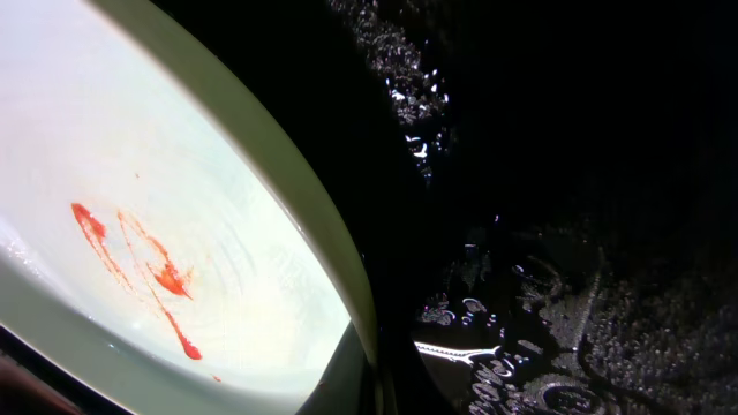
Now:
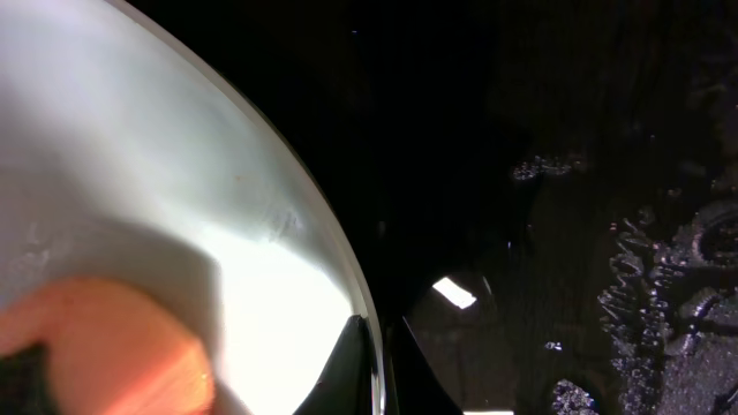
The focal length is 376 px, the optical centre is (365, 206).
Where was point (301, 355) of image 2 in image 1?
[247, 376]
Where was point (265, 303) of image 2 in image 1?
[222, 340]
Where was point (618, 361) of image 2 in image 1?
out of view
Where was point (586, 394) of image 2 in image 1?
out of view
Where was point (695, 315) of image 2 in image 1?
out of view
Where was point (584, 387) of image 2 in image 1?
out of view
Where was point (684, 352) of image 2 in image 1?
out of view
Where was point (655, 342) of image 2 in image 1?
out of view
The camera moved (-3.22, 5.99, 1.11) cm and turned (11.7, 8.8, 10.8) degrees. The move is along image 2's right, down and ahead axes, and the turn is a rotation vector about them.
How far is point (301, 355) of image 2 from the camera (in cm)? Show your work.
In image 1: (247, 376)
Lens distortion: small
Corrected for the turn = (247, 376) rotated by (-11.7, -8.8, -10.8) degrees = (208, 525)
Parallax in y = 525 - 355 = 170 px
Pixels from centre = 525 - 206 = 319 px
Depth = (focal length * move down - pixels from centre * move ahead) / parallax = (376 * 5.99 - 319 * 1.11) / 170 = (2252.24 - 354.09) / 170 = 1898.15 / 170 = 11.2 cm
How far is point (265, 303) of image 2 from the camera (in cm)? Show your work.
In image 1: (222, 340)
Lens distortion: small
Corrected for the turn = (222, 340) rotated by (-11.7, -8.8, -10.8) degrees = (172, 486)
Parallax in y = 486 - 303 = 183 px
Pixels from centre = 486 - 206 = 280 px
Depth = (focal length * move down - pixels from centre * move ahead) / parallax = (376 * 5.99 - 280 * 1.11) / 183 = (2252.24 - 310.8) / 183 = 1941.44 / 183 = 10.6 cm
